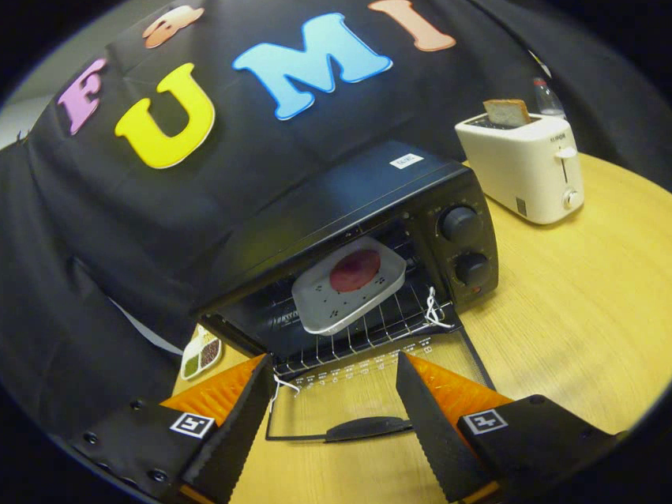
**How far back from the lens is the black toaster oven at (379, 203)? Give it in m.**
0.204 m.

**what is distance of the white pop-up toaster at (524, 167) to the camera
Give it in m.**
0.248 m.

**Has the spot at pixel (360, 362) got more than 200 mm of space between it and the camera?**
Yep.

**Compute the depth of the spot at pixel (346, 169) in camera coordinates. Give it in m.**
0.346 m.

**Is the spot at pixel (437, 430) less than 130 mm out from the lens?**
Yep.

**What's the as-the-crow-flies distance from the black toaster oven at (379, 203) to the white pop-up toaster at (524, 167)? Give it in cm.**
23.5 cm.

